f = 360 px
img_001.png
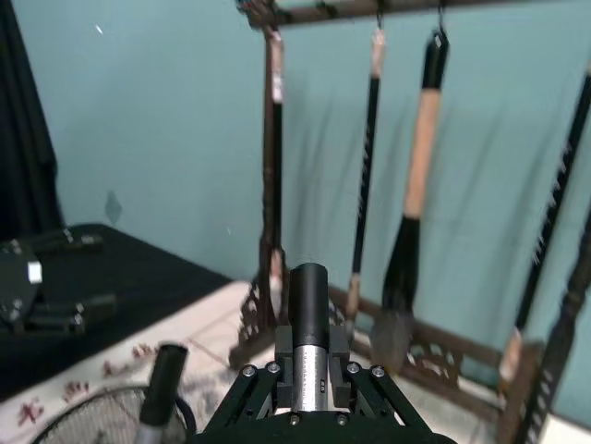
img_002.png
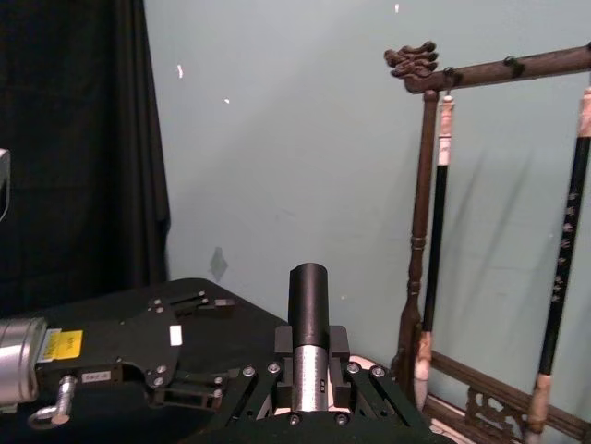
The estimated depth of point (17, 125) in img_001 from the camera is 28.7in.
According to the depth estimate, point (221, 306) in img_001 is 16.5in from the camera.
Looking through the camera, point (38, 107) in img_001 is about 29.1in away.
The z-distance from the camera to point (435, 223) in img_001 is 12.4in.
